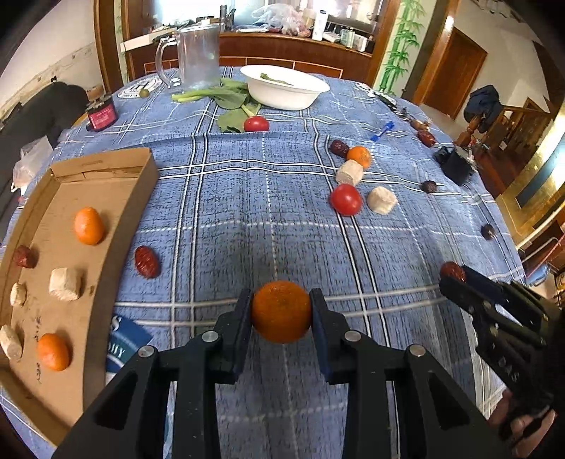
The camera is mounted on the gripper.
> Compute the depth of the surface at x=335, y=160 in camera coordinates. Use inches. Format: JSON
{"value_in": 10.3}
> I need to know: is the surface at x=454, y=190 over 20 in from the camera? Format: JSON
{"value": false}
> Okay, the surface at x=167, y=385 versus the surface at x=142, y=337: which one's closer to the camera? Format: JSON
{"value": "surface at x=167, y=385"}
